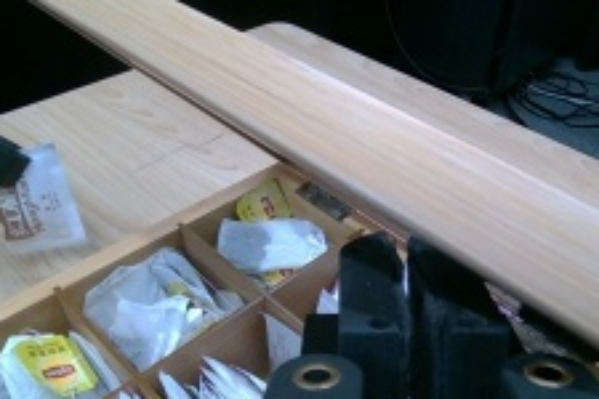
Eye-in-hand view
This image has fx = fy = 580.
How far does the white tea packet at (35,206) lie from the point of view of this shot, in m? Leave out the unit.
0.354
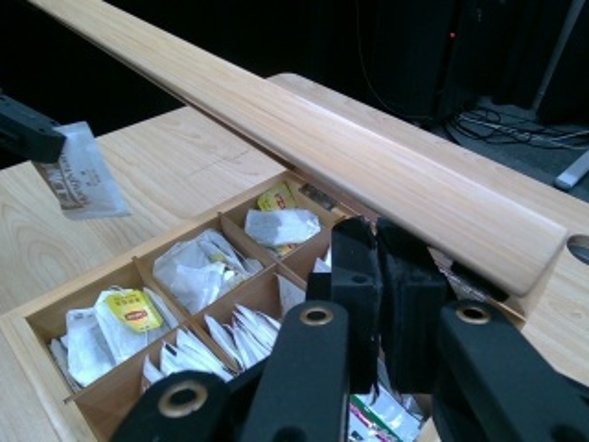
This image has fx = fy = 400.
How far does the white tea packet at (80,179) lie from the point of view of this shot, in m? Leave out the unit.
0.263
